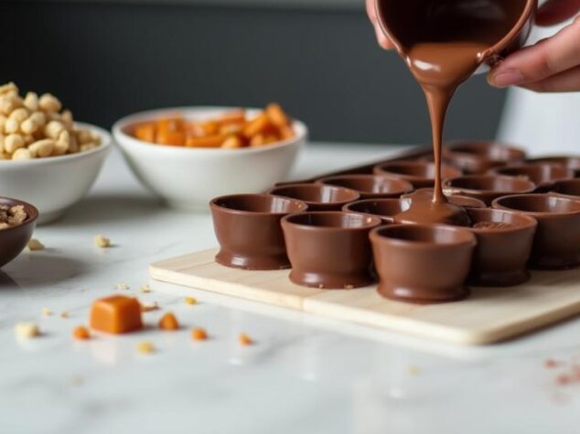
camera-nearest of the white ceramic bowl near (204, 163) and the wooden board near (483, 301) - the wooden board
